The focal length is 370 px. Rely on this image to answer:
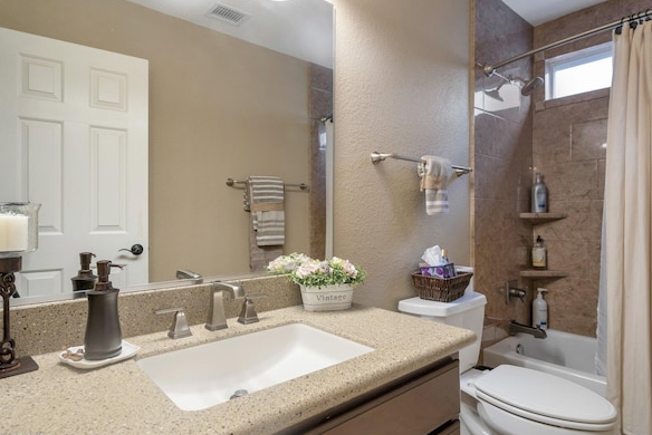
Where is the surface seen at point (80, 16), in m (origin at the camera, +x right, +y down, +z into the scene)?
(-0.61, -0.50, 0.91)

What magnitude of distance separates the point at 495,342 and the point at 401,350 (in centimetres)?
164

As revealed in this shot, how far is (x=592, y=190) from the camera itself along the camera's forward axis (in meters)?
2.37

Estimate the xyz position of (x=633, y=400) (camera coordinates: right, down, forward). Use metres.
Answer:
(1.36, 0.82, 1.62)

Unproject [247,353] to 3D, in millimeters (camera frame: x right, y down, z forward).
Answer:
(-214, 368, 983)

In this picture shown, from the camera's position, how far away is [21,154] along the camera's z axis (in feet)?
2.73

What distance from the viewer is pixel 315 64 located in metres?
1.37

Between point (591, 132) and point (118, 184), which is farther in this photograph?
point (591, 132)

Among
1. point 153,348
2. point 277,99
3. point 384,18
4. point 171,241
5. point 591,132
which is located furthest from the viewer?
point 591,132

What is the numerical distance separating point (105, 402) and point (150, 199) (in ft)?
1.85

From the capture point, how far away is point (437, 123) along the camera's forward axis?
1.87m

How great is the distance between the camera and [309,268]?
3.89 ft

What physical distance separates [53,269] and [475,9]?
235 centimetres

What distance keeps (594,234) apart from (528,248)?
383 millimetres

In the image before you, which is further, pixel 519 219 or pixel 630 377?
pixel 519 219

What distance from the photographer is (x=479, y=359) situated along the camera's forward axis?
207cm

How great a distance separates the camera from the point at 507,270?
7.58 ft

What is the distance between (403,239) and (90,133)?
1.24 m

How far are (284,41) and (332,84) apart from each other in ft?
0.75

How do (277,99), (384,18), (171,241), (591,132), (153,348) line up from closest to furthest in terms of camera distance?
(153,348) → (171,241) → (277,99) → (384,18) → (591,132)

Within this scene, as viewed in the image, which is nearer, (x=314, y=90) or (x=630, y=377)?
(x=314, y=90)

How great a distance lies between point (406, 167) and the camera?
5.52 ft

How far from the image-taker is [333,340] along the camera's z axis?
0.98m
